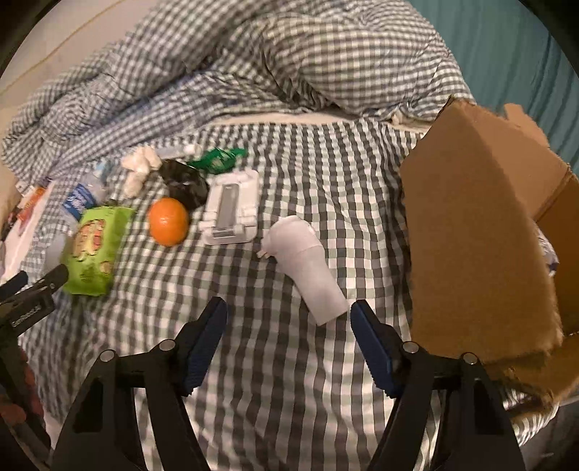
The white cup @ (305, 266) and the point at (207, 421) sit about 16.8 cm from each other.
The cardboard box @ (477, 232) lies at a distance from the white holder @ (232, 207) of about 22.9 cm.
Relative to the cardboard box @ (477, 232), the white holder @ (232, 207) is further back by 13.9 cm.
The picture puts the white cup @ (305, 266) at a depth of 19.3 cm.
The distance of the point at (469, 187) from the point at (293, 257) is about 15.4 cm.
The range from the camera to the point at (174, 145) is 34.1 cm.
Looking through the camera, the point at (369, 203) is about 24.8 cm away.
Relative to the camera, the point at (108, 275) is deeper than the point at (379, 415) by 7.3 cm.
